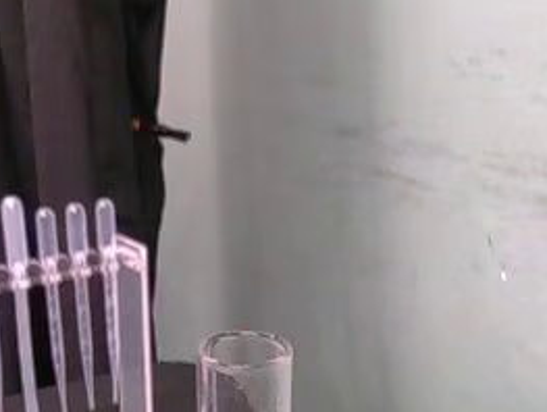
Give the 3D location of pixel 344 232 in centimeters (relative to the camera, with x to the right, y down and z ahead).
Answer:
(9.0, 3.3, 109.5)

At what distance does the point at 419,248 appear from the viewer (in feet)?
3.184

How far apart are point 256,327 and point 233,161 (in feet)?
0.888

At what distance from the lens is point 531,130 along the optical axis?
80.7 centimetres

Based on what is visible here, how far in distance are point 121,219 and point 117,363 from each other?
1.029 feet

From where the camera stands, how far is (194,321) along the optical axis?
1.539 meters

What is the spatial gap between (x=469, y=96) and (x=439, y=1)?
0.361 ft

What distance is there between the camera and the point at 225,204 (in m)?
1.377

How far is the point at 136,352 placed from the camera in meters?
0.629

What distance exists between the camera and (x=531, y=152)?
0.810 m

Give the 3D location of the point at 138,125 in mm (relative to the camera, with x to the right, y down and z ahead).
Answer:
(-204, -120, 1211)

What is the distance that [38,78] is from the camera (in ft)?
2.867

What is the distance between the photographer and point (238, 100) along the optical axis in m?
1.297

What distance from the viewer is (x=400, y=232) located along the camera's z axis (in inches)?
39.25

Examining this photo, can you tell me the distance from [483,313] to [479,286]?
28 mm

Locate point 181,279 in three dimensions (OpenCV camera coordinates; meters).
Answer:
(-0.177, 0.139, 1.561)

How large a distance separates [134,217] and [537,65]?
0.461 meters
